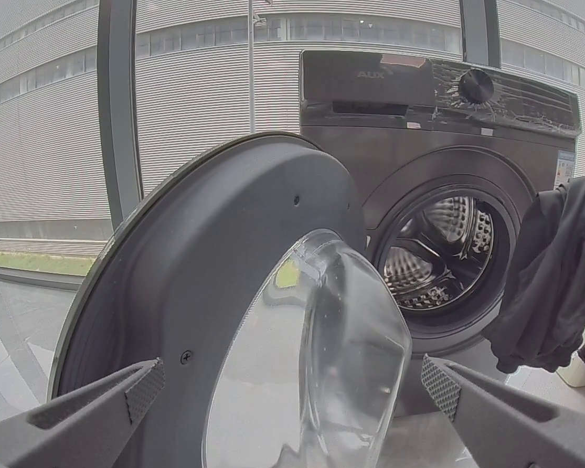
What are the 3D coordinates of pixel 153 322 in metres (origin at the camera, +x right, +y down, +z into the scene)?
(-0.062, 0.040, 0.110)

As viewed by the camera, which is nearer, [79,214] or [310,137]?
[310,137]

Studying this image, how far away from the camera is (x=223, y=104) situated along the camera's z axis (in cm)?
99.7

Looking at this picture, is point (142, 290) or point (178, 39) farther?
point (178, 39)

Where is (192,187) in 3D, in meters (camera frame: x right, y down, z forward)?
(-0.052, -0.024, 0.136)

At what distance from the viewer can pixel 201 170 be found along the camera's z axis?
0.144 m

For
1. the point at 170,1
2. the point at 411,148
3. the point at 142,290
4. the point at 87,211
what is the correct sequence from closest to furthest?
1. the point at 142,290
2. the point at 411,148
3. the point at 170,1
4. the point at 87,211

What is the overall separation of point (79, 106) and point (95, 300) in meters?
1.300

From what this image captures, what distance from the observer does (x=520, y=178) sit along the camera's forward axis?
0.420 m

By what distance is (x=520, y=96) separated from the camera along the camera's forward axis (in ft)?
1.211

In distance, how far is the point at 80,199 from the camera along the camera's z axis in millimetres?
1085

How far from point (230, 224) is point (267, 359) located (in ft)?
0.350

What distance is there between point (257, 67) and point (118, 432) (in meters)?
1.137

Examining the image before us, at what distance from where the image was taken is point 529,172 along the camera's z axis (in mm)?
415

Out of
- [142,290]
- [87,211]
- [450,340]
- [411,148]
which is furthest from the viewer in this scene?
[87,211]

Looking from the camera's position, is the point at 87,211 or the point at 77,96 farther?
the point at 87,211

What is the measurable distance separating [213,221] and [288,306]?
10.1 cm

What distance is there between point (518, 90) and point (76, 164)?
60.70 inches

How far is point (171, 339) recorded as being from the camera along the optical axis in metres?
0.117

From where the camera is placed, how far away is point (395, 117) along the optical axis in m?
0.394

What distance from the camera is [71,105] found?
916 millimetres

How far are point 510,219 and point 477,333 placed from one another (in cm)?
27.0

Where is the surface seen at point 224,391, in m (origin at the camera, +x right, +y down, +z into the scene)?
(-0.042, 0.099, 0.155)
